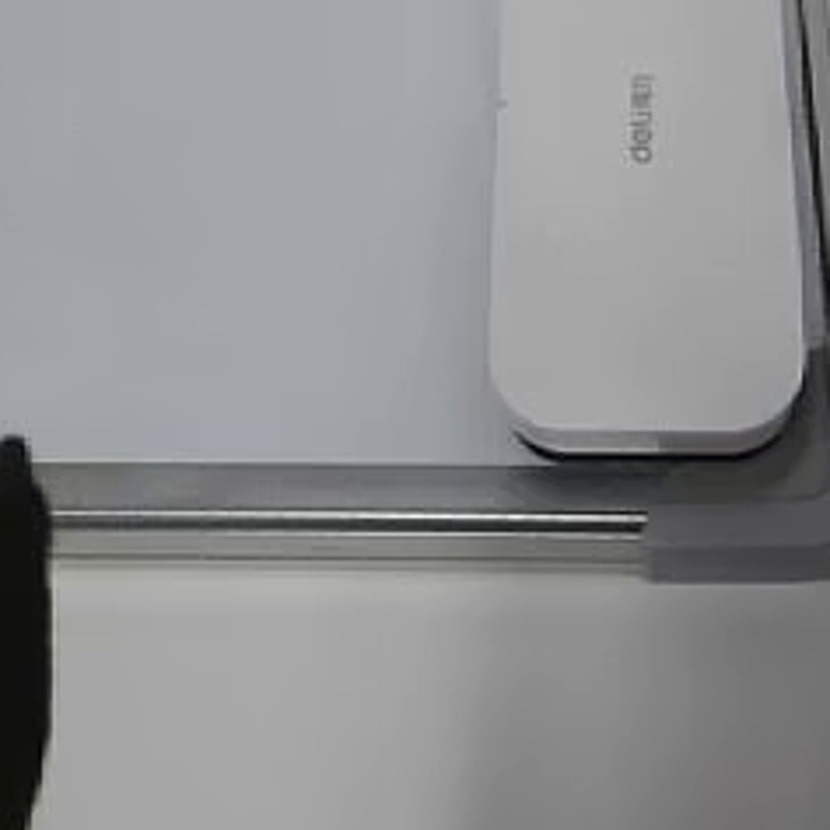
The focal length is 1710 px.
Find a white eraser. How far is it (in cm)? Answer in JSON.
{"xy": [642, 225], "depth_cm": 34.1}
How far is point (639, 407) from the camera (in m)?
0.320
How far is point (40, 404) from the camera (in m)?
0.366
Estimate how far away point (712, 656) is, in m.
0.325
